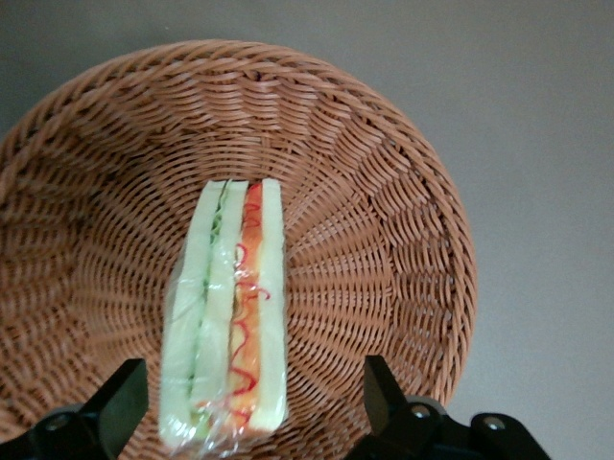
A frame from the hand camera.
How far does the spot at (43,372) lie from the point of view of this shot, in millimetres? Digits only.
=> 224
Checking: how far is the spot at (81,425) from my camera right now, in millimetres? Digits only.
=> 99
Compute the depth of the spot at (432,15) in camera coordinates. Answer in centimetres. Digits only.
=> 25.4
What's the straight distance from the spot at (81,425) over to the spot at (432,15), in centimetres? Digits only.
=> 29.3
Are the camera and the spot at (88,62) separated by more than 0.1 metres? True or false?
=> True.
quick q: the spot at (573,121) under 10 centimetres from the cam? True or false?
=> False.
